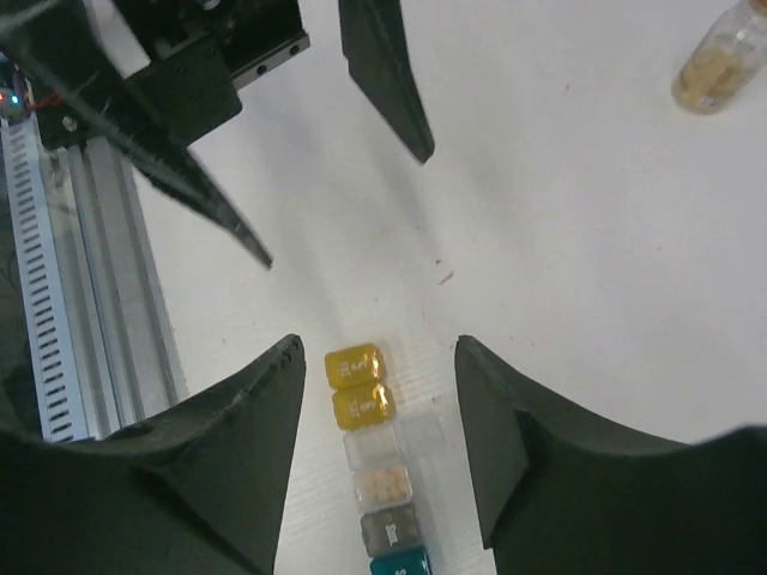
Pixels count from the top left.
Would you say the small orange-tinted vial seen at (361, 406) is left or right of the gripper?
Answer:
left
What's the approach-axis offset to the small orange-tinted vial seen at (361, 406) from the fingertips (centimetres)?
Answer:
Close to 6.9 centimetres.
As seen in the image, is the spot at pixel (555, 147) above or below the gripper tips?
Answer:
The spot at pixel (555, 147) appears above the gripper tips in the image.
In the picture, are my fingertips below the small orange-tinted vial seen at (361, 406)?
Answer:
No.
